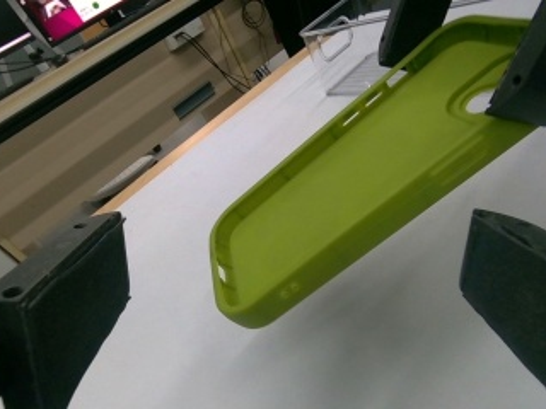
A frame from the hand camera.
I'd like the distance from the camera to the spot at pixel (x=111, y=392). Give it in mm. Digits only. 221
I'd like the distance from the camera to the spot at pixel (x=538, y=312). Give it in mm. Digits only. 73
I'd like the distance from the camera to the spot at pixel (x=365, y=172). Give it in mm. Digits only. 157
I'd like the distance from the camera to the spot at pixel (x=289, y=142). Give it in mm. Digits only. 372
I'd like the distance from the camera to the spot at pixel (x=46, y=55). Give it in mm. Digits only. 1853
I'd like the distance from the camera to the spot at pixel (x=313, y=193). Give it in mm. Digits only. 172
